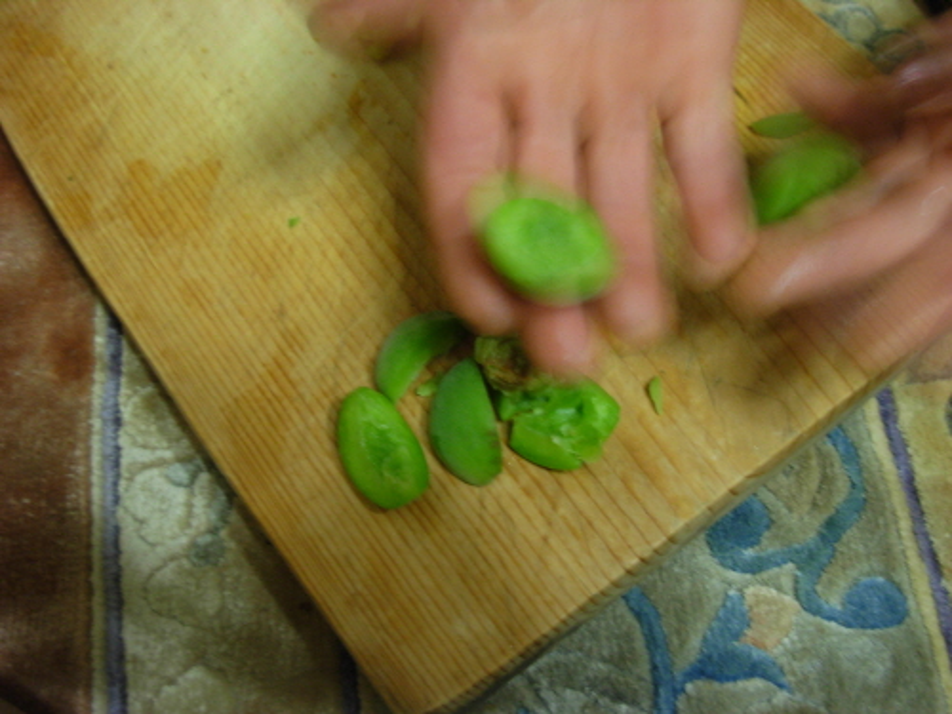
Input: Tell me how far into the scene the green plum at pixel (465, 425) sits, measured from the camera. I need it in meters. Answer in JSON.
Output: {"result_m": 0.324}
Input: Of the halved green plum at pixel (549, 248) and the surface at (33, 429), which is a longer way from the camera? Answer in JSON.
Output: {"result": "surface at (33, 429)"}
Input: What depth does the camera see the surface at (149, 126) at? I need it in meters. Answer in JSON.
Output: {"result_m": 0.388}
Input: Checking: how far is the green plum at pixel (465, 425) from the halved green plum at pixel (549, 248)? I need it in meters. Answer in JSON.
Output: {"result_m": 0.078}
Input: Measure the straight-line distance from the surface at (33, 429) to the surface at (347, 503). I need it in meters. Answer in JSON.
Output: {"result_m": 0.157}
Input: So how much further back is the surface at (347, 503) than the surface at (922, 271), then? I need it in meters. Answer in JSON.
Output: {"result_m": 0.075}
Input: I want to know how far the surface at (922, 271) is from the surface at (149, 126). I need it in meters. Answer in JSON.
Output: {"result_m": 0.269}
